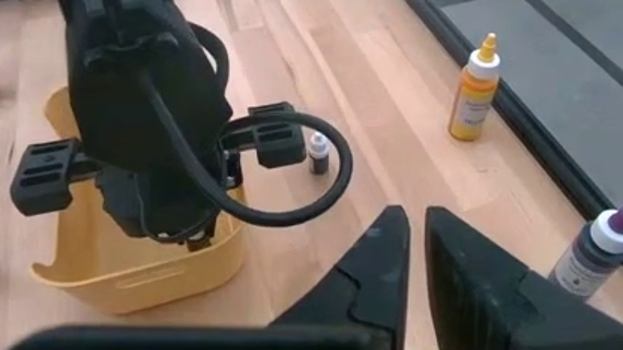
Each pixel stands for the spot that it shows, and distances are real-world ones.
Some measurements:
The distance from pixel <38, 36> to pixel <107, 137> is 19in.
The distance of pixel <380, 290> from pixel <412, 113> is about 18in.
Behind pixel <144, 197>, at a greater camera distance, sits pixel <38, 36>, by 14in.
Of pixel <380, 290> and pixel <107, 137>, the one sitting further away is pixel <107, 137>.
